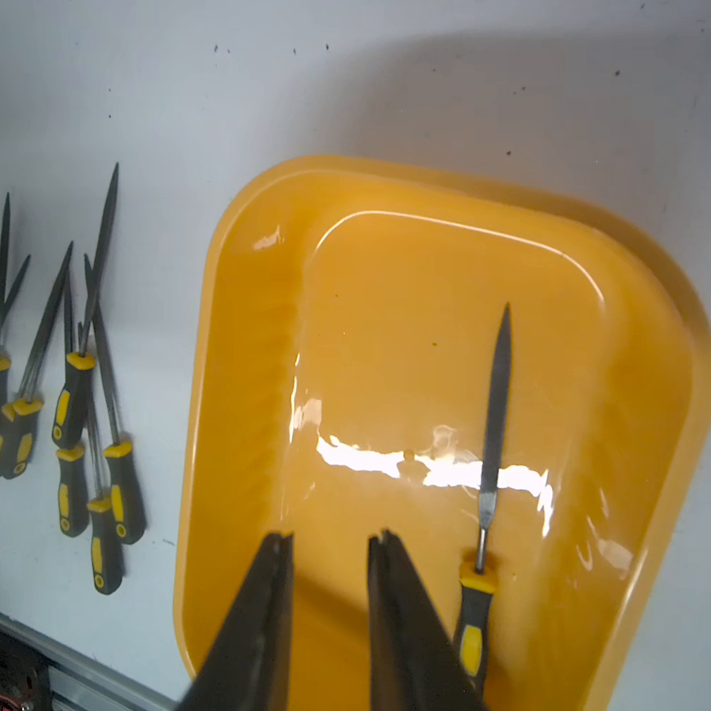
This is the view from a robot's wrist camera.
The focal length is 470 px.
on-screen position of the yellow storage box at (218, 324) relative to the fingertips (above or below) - above
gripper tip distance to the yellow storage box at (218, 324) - 11.4 centimetres
